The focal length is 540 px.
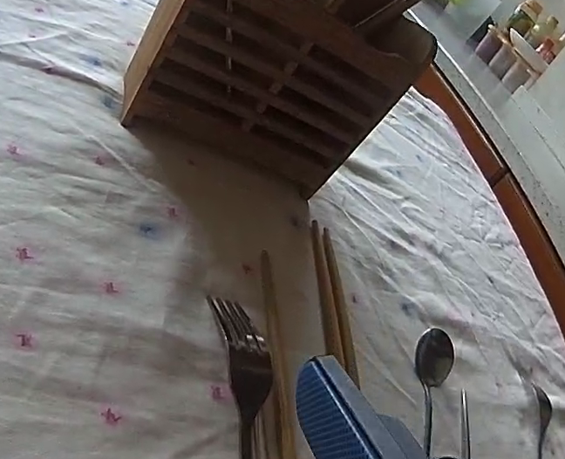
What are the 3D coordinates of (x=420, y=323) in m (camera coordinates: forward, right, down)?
(0.360, 0.098, 0.063)

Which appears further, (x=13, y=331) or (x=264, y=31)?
(x=264, y=31)

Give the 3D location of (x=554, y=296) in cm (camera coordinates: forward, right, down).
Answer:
(63.4, 36.1, 8.3)

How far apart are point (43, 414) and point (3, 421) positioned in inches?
0.60

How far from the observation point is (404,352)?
0.327m

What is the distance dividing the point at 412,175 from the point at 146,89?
0.318 metres

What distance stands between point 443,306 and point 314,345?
0.159 m

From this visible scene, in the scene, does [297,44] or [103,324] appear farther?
[297,44]

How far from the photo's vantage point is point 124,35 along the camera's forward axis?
36.6 centimetres

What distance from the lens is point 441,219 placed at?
498 millimetres

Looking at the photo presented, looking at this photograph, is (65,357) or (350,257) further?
(350,257)

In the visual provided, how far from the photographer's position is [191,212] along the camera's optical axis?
0.921ft

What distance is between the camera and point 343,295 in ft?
1.033

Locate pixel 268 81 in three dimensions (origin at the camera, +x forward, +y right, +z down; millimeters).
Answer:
(298, -6, -83)

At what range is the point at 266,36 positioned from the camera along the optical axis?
0.901ft

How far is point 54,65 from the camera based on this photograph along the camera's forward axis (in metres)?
0.289

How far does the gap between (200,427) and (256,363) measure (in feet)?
0.144

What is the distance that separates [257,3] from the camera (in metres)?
0.260

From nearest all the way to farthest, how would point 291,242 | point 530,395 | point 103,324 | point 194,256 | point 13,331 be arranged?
1. point 13,331
2. point 103,324
3. point 194,256
4. point 291,242
5. point 530,395

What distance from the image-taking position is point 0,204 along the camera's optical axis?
206 millimetres

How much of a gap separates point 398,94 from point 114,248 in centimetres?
19.4

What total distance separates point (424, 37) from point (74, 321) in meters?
0.254

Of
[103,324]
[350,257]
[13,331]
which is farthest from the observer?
[350,257]
